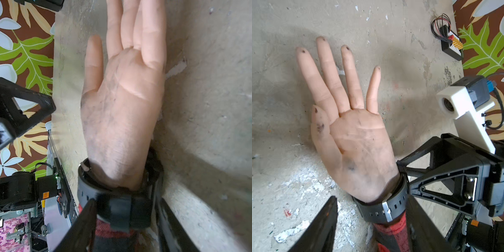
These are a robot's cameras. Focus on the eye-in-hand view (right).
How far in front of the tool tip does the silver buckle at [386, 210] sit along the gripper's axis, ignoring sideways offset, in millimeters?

32 millimeters

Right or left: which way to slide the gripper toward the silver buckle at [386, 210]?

right

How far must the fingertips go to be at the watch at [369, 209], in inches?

2.7 inches

